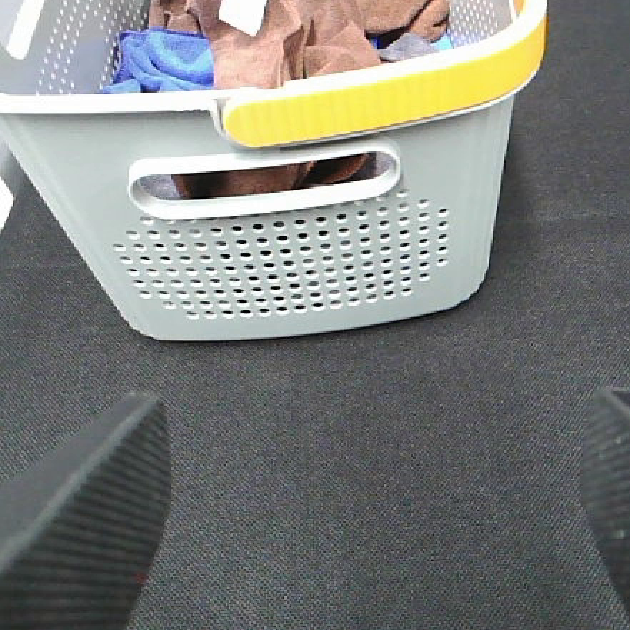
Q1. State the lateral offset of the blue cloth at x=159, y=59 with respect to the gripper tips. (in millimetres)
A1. Left: 141 millimetres

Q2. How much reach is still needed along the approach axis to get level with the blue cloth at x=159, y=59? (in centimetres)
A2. 40 centimetres

